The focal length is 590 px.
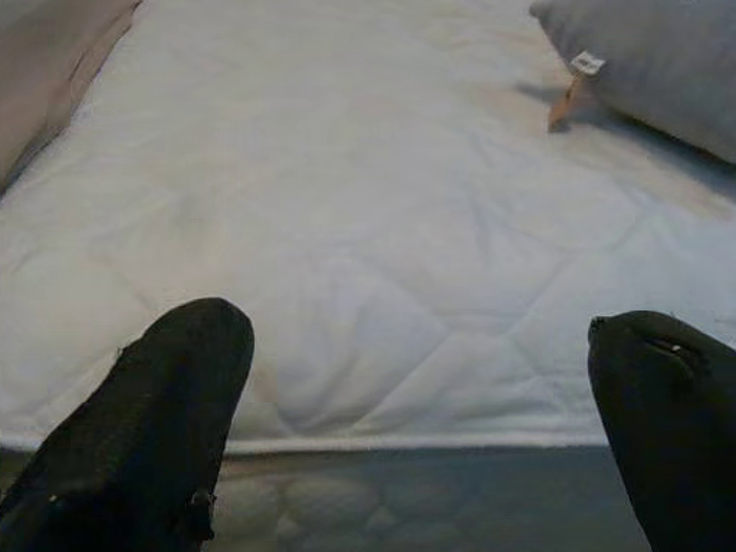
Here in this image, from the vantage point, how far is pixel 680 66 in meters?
0.46

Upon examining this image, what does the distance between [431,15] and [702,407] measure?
2.727 feet

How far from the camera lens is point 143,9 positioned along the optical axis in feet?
2.72

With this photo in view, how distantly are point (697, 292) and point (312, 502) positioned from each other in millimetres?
309

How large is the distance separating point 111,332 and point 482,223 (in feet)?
0.89

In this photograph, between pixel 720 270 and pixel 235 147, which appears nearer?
pixel 720 270

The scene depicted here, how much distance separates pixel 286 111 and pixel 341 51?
6.82 inches

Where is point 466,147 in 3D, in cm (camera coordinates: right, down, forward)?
(8.9, -11.4, 52.9)

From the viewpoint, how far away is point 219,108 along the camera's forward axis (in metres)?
0.59

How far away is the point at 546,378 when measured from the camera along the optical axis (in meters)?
0.38

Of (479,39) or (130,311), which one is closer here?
(130,311)

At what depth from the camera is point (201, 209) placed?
460 millimetres

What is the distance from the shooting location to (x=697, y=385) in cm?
7.3

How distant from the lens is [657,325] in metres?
0.09

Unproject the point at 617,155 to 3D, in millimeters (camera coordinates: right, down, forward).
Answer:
(219, -105, 515)

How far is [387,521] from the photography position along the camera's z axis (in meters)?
0.43

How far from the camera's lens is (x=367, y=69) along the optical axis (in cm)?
66.2

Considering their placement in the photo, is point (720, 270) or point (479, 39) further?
point (479, 39)

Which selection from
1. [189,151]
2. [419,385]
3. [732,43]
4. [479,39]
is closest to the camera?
[419,385]

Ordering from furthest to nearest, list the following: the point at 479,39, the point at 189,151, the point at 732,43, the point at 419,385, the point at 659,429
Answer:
1. the point at 479,39
2. the point at 189,151
3. the point at 732,43
4. the point at 419,385
5. the point at 659,429

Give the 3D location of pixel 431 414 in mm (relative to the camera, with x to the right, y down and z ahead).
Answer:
(41, 89, 373)

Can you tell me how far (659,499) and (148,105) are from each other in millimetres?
609

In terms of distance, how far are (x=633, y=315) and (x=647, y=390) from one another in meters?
0.01
